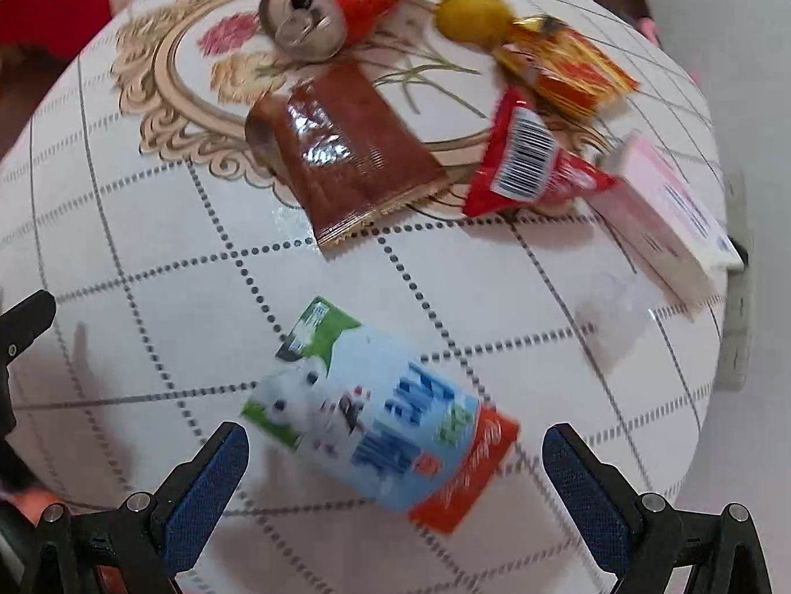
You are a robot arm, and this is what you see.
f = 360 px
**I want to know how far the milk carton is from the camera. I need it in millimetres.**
138 millimeters

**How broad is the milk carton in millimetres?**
61 millimeters

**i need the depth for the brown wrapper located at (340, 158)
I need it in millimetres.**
146 millimeters

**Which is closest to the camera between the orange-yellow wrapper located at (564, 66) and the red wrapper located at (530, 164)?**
the red wrapper

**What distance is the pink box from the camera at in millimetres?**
133 millimeters

